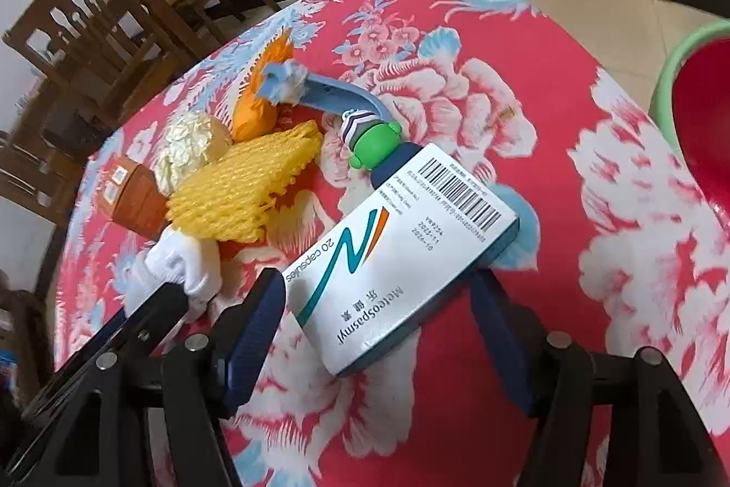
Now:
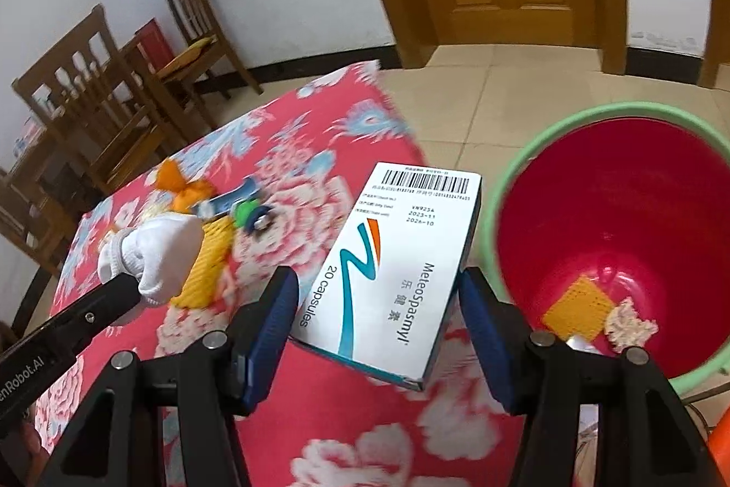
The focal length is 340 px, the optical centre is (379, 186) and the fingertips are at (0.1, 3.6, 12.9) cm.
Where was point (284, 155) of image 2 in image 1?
[374, 36]
